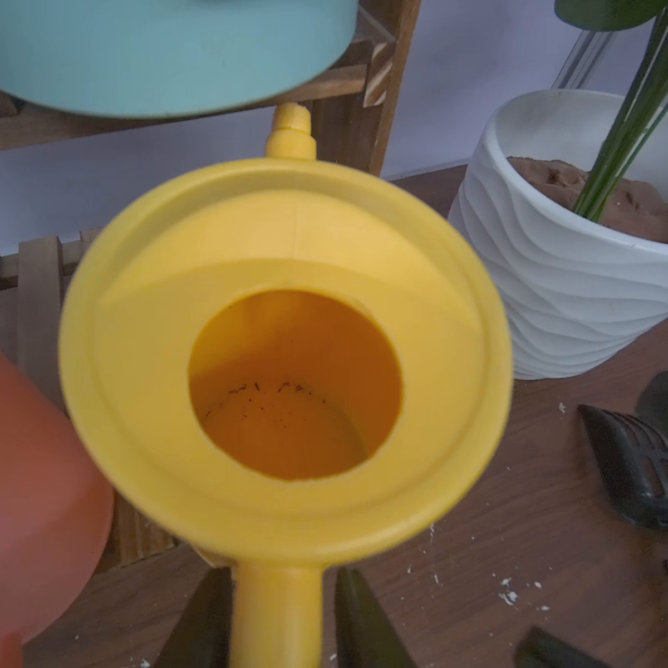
Q1. Is the white ribbed pot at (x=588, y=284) on the left or right of the gripper as seen in the photo?
A1. Right

Q2. Tell me how much farther the gripper must advance to line up with the white ribbed pot. I need it in cm.
A2. Approximately 18.9 cm

Q3. Vertical offset of the white ribbed pot w.r.t. gripper axis, gripper frame. I need it in cm.
A3. 0.7 cm up

